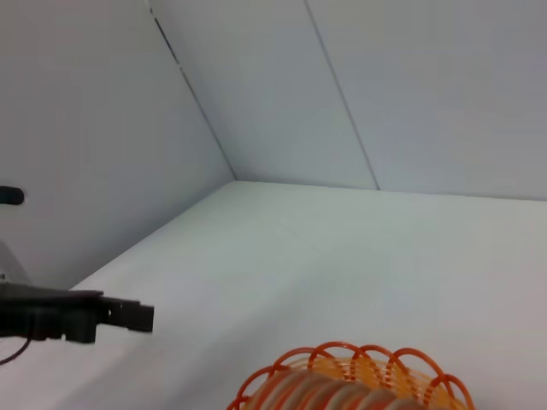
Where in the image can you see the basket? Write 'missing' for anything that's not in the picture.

(369, 370)

